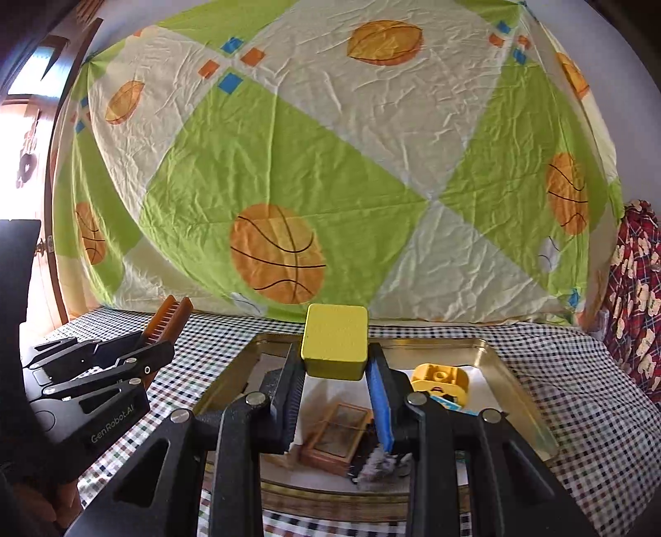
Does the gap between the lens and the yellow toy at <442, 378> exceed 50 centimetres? No.
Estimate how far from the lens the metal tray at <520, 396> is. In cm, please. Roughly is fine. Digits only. 17
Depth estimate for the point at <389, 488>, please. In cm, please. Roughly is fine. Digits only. 14
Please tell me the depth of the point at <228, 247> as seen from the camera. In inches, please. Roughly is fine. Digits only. 15
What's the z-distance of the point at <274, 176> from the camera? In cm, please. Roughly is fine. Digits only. 35
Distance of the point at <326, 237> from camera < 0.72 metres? Yes.
